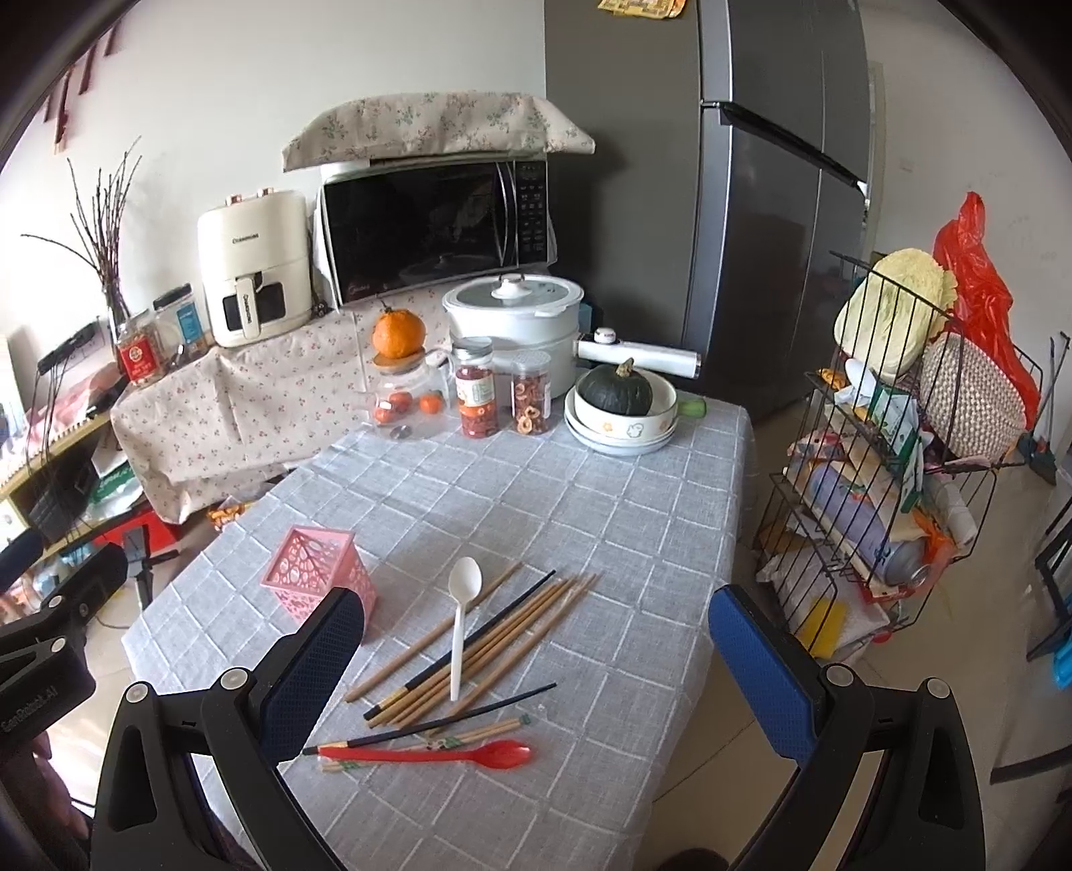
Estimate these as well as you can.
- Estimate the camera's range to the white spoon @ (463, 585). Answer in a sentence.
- The white spoon @ (463, 585) lies at roughly 41.1 cm from the camera.
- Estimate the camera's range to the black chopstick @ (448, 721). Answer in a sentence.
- The black chopstick @ (448, 721) lies at roughly 30.2 cm from the camera.
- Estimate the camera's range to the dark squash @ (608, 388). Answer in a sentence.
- The dark squash @ (608, 388) lies at roughly 54.1 cm from the camera.
